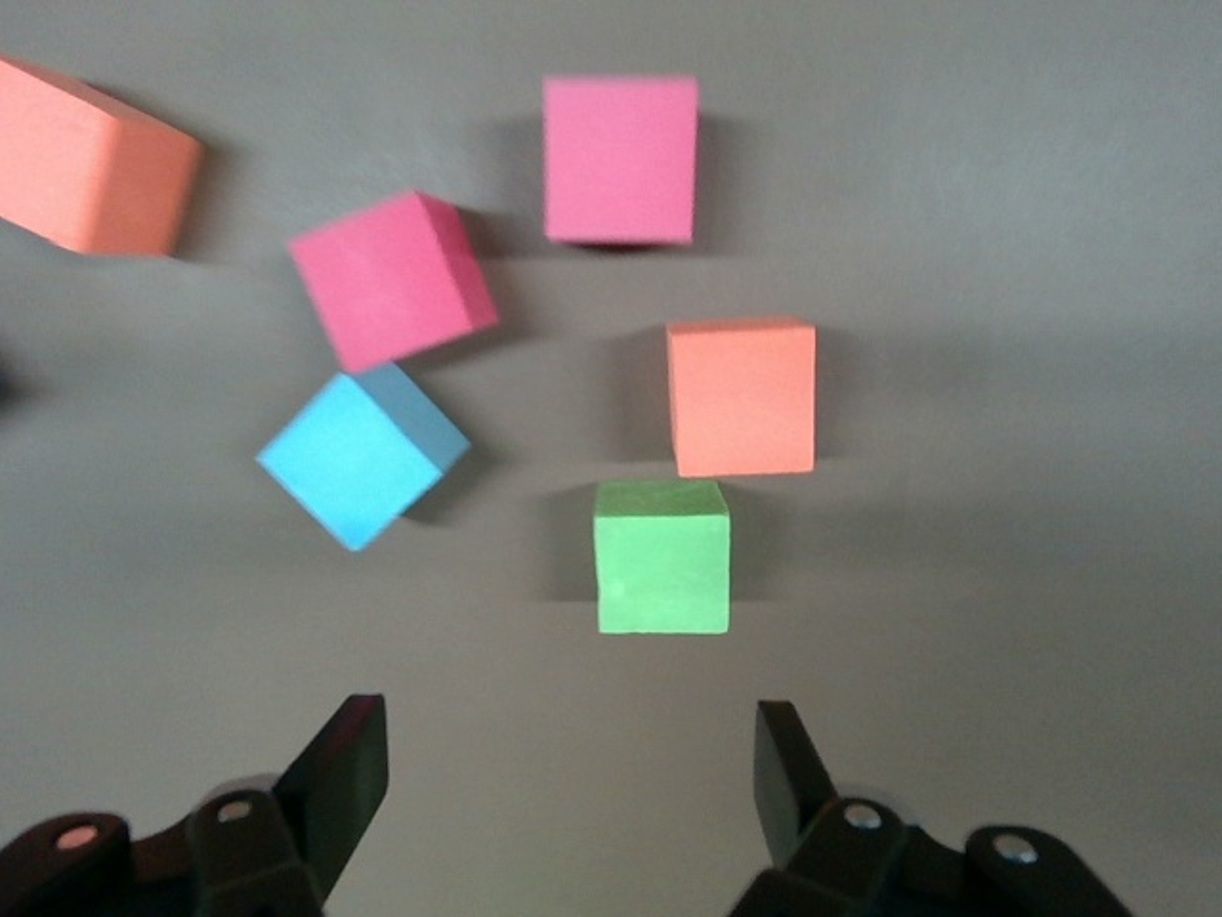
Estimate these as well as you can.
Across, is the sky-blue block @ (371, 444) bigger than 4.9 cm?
Yes
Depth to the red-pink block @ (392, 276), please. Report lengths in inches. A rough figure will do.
12 in
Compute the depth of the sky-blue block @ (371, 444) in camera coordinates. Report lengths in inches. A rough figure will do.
13 in
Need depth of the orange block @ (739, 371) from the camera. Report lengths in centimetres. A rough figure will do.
31 cm
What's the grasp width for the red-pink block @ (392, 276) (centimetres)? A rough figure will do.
7 cm
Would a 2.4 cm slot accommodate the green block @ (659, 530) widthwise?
No
